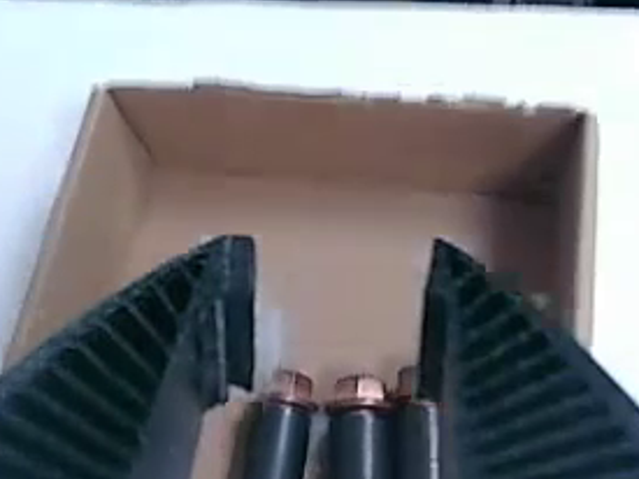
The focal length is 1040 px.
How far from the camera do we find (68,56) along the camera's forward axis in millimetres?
396

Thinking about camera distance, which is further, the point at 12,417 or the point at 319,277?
the point at 319,277

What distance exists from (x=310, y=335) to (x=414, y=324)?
0.03 m

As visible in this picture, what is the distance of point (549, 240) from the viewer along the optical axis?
325 millimetres

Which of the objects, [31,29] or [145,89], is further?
[31,29]

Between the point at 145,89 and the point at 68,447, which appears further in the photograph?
the point at 145,89

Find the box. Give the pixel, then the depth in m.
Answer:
(347, 147), 0.328 m

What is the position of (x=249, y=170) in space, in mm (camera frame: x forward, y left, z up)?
(353, 24, 23)

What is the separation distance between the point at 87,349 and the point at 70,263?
206mm

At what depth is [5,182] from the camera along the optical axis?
0.38 meters

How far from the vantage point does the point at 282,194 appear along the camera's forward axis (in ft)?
1.15

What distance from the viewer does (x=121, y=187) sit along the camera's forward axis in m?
0.34

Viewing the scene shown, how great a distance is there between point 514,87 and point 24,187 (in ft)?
0.58

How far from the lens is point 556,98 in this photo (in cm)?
34.9

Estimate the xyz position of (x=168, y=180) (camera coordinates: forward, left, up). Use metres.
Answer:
(0.360, 0.052, 0.020)

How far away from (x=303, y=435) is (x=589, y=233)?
97mm

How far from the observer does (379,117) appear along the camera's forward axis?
12.16 inches

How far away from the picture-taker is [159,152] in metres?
0.35
